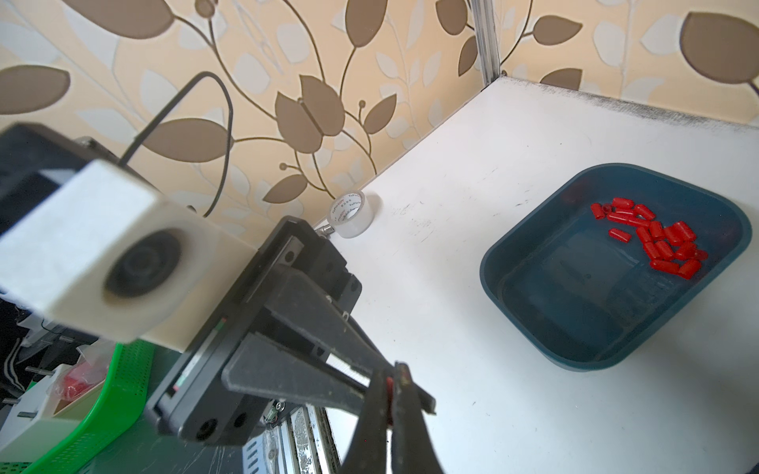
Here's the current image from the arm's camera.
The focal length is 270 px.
Compute the lateral displacement of the blue tray at (575, 287) from the center of the fingertips. Measure in centimetres. Reply in plain English.
=> Best guess: 24.4 centimeters right.
What is the forward (approach-axis) distance from the jaw tips to the blue tray at (575, 287), in centimetres? Reply in plain English.
=> Approx. 21.9 centimeters.
